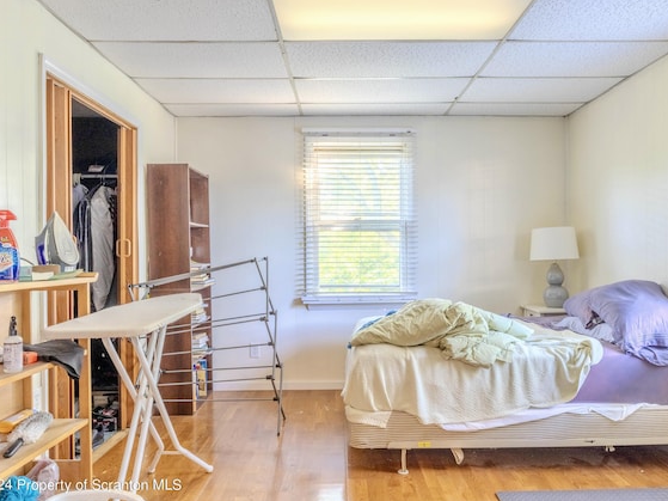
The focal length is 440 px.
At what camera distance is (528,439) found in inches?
89.0

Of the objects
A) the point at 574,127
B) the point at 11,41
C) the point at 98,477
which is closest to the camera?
the point at 11,41

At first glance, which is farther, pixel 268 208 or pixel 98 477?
pixel 268 208

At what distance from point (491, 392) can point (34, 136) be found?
2.54 metres

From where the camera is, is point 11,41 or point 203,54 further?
point 203,54

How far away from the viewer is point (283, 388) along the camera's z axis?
3.76m

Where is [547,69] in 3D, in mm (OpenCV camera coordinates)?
(1396, -1177, 2806)

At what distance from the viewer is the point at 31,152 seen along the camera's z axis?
2.06 m

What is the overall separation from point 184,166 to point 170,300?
1.38 metres

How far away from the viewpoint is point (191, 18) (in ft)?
7.27

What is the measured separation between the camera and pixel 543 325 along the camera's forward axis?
3.01m

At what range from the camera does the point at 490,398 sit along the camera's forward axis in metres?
2.22

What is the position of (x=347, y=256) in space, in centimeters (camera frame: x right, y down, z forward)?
(12, 5, 378)

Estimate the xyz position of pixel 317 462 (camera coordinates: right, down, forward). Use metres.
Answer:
(-0.09, 1.18, 2.44)

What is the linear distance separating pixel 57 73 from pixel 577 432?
10.7 ft

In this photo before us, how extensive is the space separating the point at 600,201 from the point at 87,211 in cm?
370

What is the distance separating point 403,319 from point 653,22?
202cm

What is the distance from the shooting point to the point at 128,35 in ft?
7.86

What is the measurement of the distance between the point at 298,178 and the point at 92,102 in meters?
1.64

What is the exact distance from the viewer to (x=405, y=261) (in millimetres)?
3784

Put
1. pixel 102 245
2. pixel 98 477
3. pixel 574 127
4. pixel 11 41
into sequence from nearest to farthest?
1. pixel 11 41
2. pixel 98 477
3. pixel 102 245
4. pixel 574 127

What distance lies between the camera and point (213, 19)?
223cm

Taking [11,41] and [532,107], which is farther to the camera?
[532,107]
